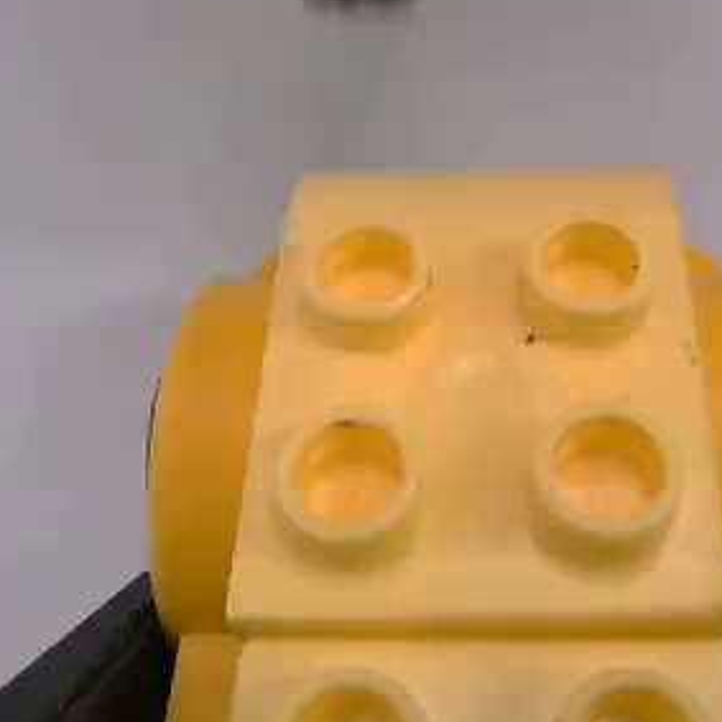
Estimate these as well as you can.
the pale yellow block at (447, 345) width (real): 0.034 meters
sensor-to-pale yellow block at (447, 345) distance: 0.078 meters
